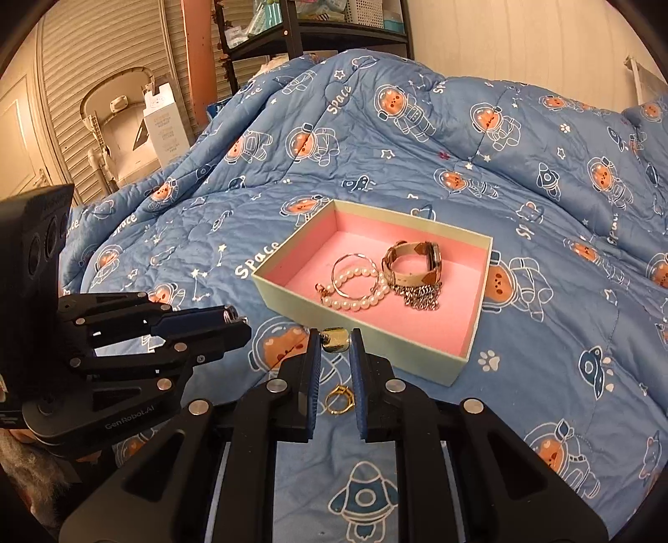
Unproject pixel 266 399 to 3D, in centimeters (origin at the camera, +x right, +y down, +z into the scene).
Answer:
(-2.1, 4.1, 7.2)

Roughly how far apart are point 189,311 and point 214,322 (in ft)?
0.060

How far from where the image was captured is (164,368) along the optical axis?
9.7cm

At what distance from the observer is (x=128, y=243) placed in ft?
1.317

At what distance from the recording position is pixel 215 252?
34.6 cm

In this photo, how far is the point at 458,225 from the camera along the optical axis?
0.292 m

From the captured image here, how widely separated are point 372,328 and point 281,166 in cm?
41.2

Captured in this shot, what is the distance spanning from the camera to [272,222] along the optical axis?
38.0 cm

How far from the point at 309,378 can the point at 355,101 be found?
20.19 inches

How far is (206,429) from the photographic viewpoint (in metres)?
0.058

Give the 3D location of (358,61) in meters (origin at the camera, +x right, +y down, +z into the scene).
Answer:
(0.052, -0.426, 0.397)

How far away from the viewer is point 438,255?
0.237 meters

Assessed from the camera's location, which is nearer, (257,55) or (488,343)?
(488,343)

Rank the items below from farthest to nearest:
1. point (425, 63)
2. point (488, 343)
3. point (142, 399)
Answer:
1. point (425, 63)
2. point (488, 343)
3. point (142, 399)

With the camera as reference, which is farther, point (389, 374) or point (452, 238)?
point (452, 238)

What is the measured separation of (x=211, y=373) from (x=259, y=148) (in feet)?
1.403

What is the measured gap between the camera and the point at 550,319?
192 mm
